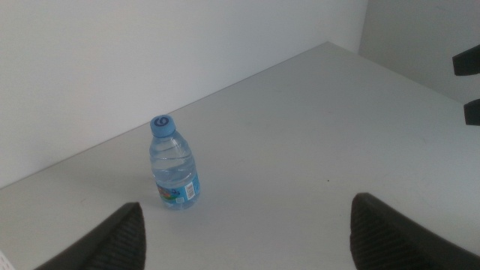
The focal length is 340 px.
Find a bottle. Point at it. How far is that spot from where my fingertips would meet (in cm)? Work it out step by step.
Where the fingertips would meet: pixel (251, 223), depth: about 11.9 cm
Bottle: pixel (174, 169), depth: about 48.8 cm
Forward = object depth - fingertip depth = 48.8 - 11.9 = 36.9 cm
Right of the fingertips: about -9.9 cm
Down from the fingertips: about 1.8 cm
Distance = sqrt(forward^2 + right^2 + down^2) = sqrt(36.9^2 + (-9.9)^2 + 1.8^2) = 38.2 cm
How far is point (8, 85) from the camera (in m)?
0.537
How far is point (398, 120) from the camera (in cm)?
69.2
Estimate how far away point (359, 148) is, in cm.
64.0
